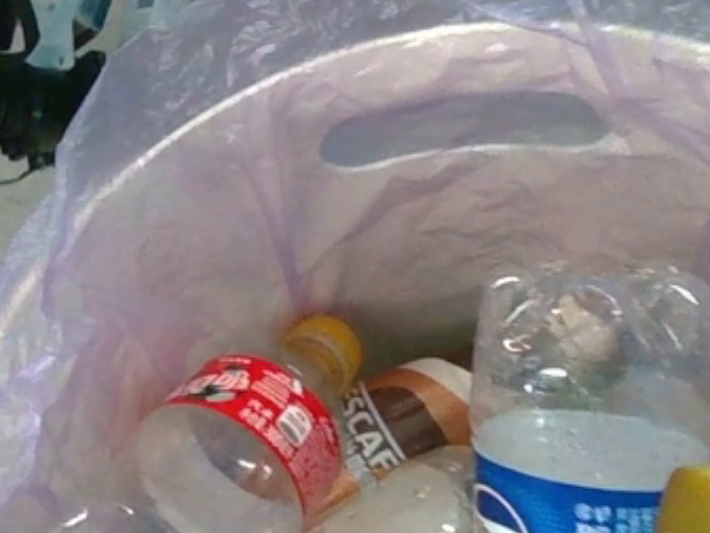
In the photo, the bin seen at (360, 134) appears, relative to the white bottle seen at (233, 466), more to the right.
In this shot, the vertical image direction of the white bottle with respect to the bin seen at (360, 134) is down.
